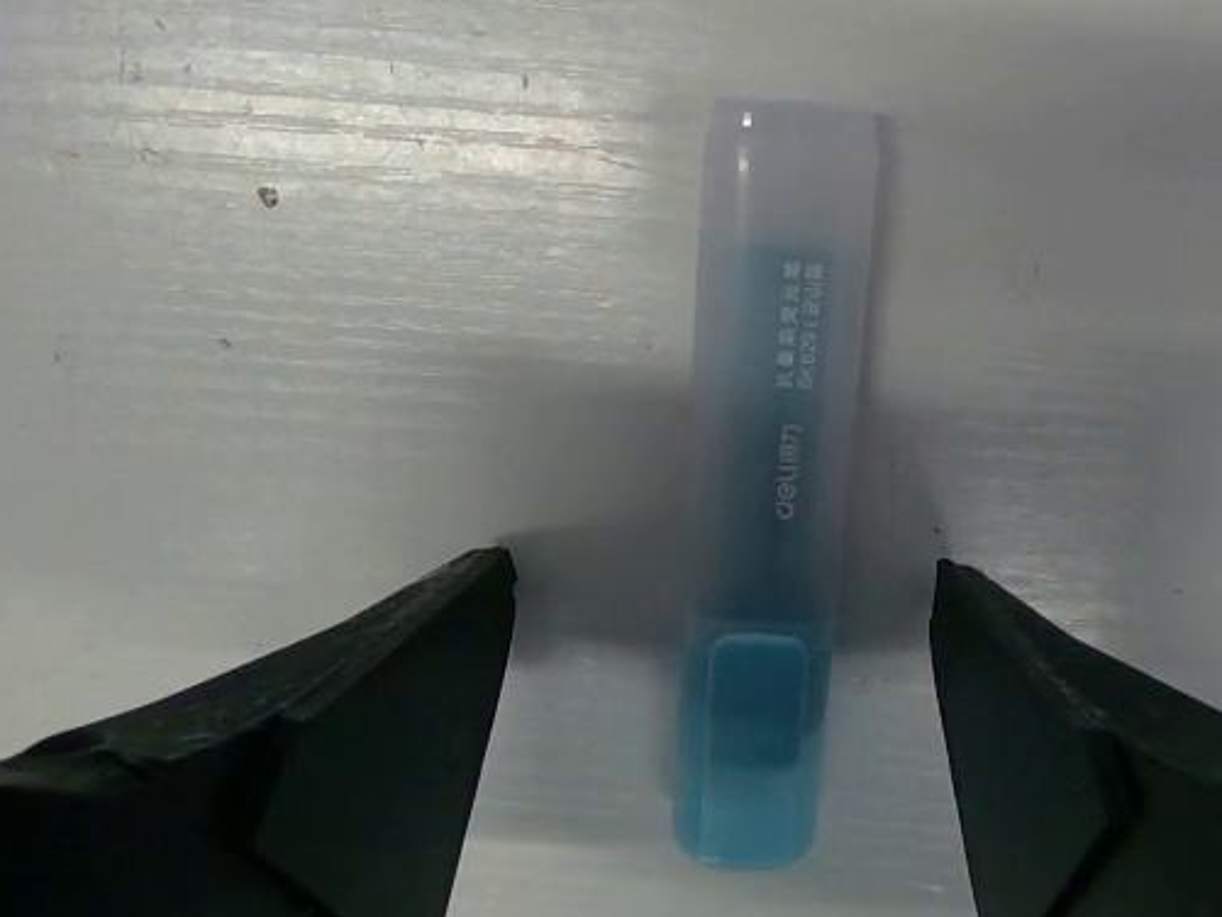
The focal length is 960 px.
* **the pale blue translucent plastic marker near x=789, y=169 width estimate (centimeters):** 2.3
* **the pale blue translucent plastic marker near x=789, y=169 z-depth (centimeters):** 13.4
